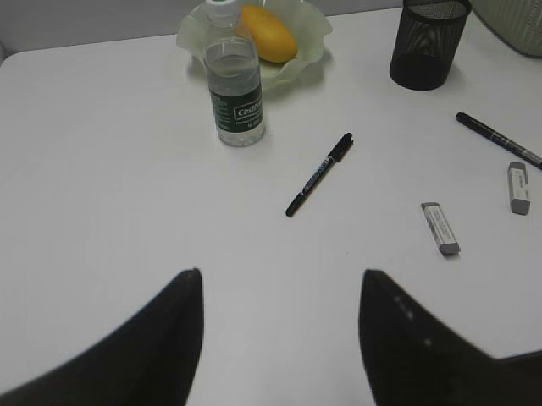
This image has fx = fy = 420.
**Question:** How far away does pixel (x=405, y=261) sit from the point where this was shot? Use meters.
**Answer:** The depth is 0.401 metres.

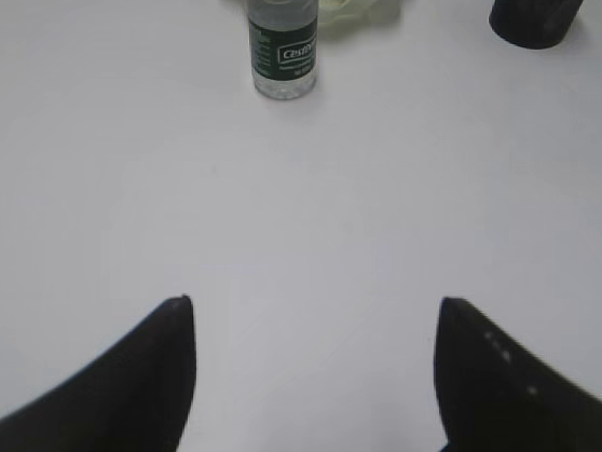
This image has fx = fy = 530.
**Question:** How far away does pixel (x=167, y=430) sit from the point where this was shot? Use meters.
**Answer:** The depth is 0.104 metres.

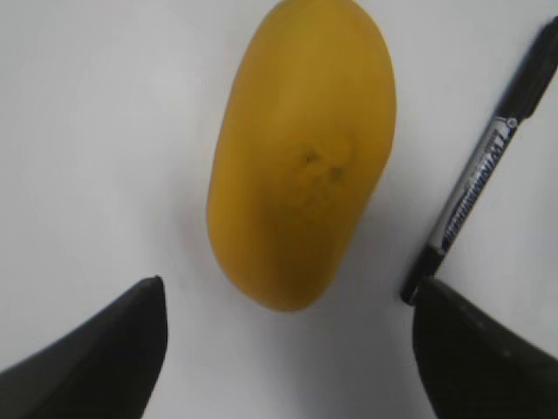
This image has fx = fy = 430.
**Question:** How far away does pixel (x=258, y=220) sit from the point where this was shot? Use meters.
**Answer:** The depth is 0.145 metres.

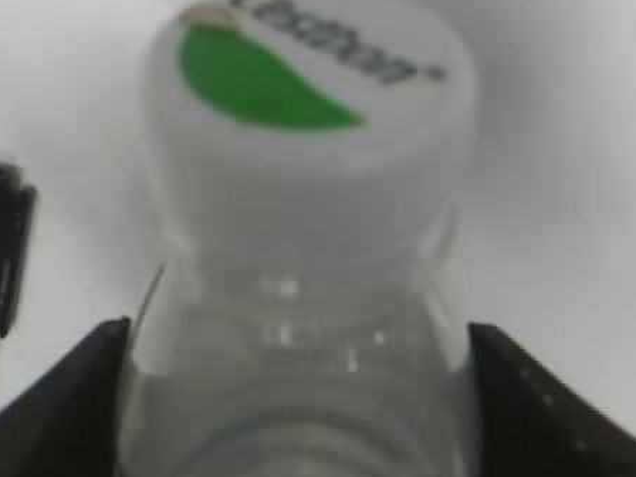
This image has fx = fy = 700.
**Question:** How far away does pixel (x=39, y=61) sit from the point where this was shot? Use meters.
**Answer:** The depth is 0.141 metres.

